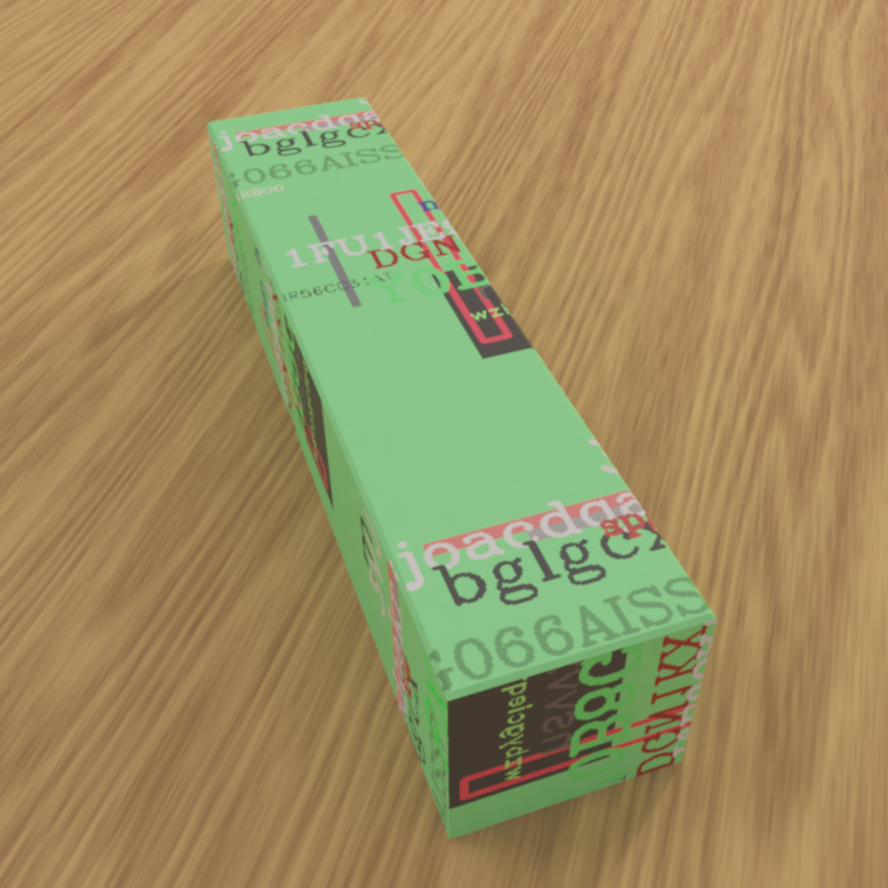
How far off is pixel (563,656) from whoever took this picture? Give it in centimetres. Reply in plain English. The camera is 15.2 cm from pixel (563,656).
How far off is the box at (456,479) from whoever took this picture? Give it in centimetres. Reply in plain English. The camera is 17.8 cm from the box at (456,479).
How far off is pixel (552,664) from whoever took this picture? Give it in centimetres. Reply in plain English. The camera is 15.2 cm from pixel (552,664).
How far off is pixel (66,84) from whoever took this picture? Give it in centimetres. Reply in plain English. The camera is 38.1 cm from pixel (66,84).
How far off is pixel (351,115) from whoever took this picture? Give it in centimetres. Reply in plain English. The camera is 27.4 cm from pixel (351,115).
